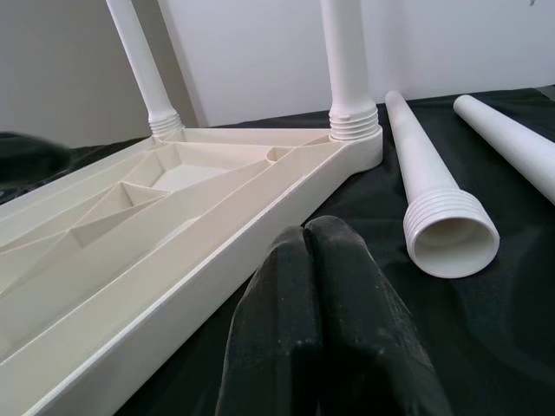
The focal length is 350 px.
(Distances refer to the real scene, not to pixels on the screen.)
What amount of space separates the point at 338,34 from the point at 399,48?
0.243 m

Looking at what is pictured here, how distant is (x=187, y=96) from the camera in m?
0.673

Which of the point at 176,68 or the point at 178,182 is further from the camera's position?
the point at 176,68

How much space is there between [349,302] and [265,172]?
24.3 centimetres

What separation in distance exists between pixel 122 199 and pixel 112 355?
8.90 inches

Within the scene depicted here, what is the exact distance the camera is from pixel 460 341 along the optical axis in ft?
0.520

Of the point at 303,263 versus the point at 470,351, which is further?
the point at 470,351

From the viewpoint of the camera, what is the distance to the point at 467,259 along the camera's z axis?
0.190m

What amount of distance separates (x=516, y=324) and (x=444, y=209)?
0.061m

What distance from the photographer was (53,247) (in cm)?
26.3

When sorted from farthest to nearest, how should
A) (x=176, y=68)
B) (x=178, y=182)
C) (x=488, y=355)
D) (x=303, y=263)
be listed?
(x=176, y=68) > (x=178, y=182) > (x=488, y=355) > (x=303, y=263)

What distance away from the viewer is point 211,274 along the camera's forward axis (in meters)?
0.211

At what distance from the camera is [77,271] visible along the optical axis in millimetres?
259

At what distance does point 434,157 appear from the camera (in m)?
0.263

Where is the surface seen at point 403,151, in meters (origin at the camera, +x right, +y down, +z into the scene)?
(0.108, -0.044, 0.300)

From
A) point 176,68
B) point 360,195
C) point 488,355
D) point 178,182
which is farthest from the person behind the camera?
point 176,68

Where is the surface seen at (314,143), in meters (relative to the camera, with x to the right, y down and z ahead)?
(0.037, -0.060, 0.356)

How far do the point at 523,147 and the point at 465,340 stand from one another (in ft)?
0.547

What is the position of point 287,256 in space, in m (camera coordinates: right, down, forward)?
(0.002, 0.011, 0.072)

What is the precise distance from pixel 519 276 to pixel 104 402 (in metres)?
0.217

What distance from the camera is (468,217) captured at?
0.170 meters

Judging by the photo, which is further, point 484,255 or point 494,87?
point 494,87

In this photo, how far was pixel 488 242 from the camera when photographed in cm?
18.2
